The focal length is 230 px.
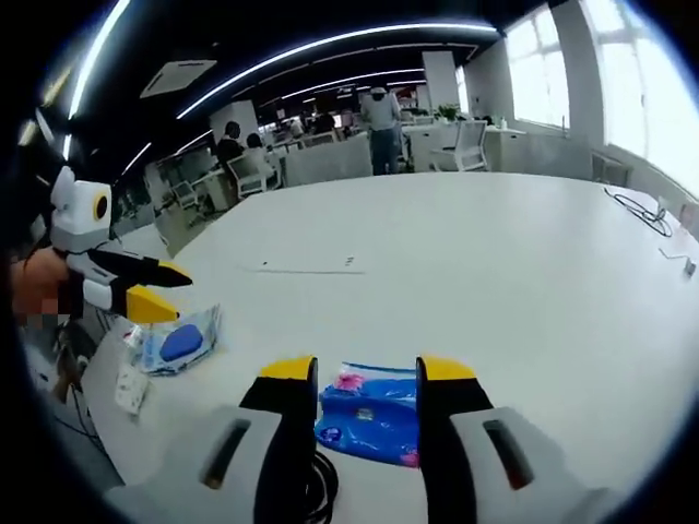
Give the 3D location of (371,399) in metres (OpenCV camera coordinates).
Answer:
(0.010, 0.139, 0.190)

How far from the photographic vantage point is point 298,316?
343mm

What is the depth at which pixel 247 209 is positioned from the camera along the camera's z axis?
89.1 cm

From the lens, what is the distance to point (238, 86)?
362.3cm

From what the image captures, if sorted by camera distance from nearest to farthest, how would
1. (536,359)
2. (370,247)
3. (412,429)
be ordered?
(412,429), (536,359), (370,247)

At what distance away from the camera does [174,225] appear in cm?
355.9

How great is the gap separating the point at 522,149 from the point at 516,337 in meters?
3.228

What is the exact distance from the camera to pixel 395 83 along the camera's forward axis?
4.258 meters

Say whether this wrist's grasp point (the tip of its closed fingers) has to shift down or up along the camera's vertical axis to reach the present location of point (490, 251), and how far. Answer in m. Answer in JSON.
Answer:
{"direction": "up", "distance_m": 0.060}

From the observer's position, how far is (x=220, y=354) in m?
0.289

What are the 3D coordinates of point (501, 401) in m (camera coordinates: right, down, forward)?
(0.151, 0.158, 0.176)

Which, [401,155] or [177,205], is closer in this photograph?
[401,155]

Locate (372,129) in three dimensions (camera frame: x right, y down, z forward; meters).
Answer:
(0.132, -1.439, 2.389)

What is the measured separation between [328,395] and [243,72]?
4888 millimetres

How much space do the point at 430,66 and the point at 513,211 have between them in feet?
18.403

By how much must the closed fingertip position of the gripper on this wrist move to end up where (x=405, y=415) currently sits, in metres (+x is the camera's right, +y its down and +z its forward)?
(0.031, 0.099, 0.051)

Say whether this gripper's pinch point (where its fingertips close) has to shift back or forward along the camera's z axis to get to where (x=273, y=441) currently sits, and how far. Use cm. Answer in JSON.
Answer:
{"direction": "back", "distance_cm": 8.8}

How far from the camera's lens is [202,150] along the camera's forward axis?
12.957ft

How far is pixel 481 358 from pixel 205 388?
375 mm

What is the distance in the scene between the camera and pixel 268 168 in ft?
8.719

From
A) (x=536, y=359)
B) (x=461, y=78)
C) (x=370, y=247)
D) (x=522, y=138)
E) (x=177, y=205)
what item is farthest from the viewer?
(x=461, y=78)

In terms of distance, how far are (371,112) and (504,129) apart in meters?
1.899

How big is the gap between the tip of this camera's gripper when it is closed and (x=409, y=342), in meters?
0.164

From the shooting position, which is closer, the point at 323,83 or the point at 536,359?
the point at 536,359

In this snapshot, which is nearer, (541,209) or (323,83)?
(541,209)

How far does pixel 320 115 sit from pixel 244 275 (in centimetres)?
301.0

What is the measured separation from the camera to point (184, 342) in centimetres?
29.9
